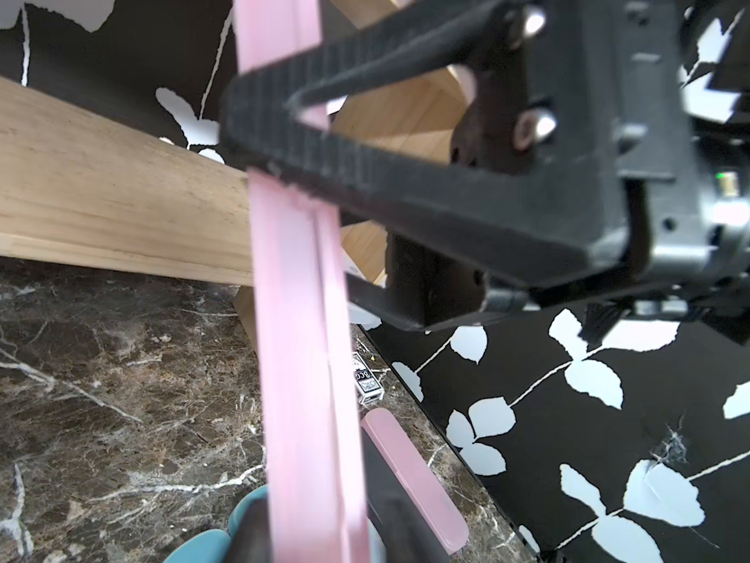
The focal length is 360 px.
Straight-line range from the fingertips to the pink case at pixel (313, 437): 0.025 meters.
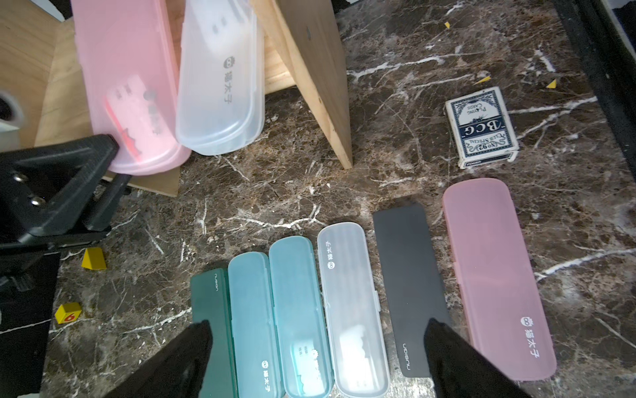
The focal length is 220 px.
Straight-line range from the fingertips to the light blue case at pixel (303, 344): 0.279 meters.
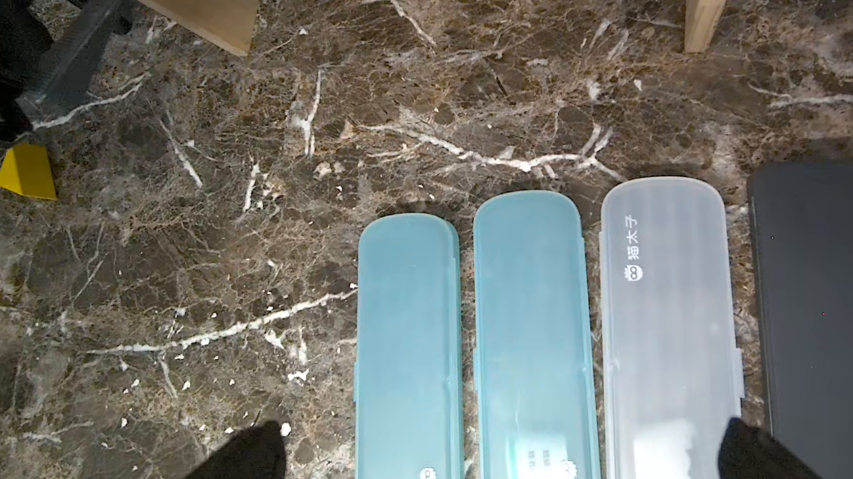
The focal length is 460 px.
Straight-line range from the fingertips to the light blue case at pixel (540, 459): 0.221 meters.
